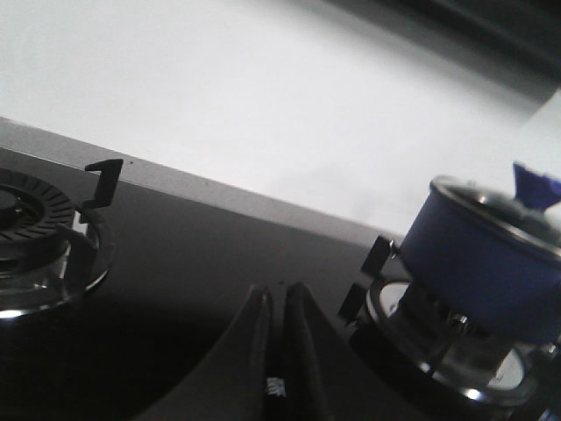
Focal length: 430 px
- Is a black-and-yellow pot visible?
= No.
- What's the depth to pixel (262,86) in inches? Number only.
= 22.3
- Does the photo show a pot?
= Yes.
